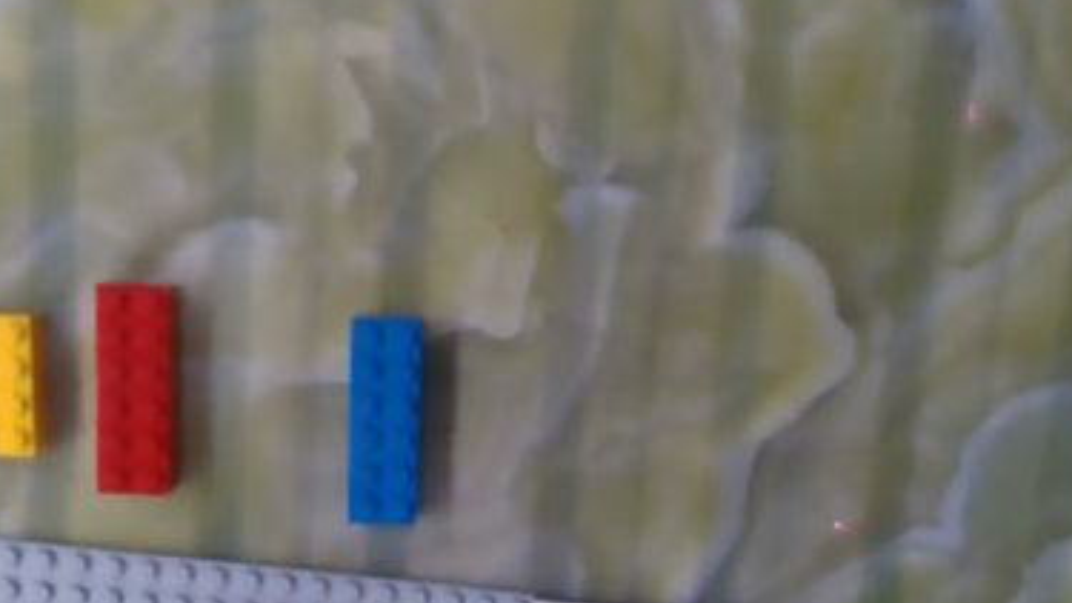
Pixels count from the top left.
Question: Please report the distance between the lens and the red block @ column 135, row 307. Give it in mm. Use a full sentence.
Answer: From where the picture was taken, the red block @ column 135, row 307 is about 289 mm away.

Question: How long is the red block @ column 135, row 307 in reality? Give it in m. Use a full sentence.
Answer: From one end to the other, the red block @ column 135, row 307 is roughly 0.047 m.

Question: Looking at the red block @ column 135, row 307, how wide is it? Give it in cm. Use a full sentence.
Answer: The true width of the red block @ column 135, row 307 is 1.7 cm.

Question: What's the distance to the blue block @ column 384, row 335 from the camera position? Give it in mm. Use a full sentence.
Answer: Along the camera's viewing axis, the blue block @ column 384, row 335 is 293 mm out.

